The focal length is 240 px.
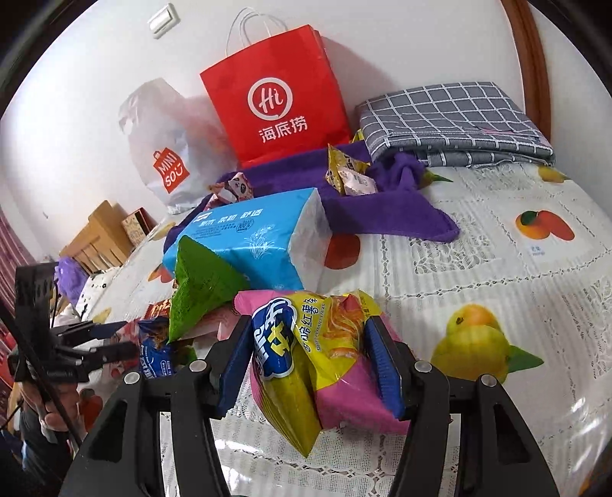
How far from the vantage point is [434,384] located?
0.203 ft

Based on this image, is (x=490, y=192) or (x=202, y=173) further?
(x=202, y=173)

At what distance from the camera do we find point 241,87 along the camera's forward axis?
32.9 cm

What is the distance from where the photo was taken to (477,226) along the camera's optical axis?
183mm

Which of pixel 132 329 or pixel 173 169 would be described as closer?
pixel 132 329

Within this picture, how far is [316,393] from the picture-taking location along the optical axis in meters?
0.085

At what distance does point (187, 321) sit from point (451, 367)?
181 millimetres

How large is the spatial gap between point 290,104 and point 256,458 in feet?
1.513

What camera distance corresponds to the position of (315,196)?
0.207 metres

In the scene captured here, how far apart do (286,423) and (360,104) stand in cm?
52.8

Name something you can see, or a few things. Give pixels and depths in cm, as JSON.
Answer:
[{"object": "fruit-print tabletop", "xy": [497, 244], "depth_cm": 15.9}, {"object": "pink-and-yellow sweet-potato-stick bag", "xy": [325, 355], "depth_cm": 9.1}]

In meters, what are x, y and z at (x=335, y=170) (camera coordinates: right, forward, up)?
(0.030, 0.279, 0.113)

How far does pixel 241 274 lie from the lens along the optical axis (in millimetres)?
184

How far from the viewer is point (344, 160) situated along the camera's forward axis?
0.276 meters

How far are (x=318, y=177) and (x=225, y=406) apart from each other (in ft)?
1.173

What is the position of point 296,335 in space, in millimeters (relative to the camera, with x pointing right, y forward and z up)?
(-6, 97, -32)

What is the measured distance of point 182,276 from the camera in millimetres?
150
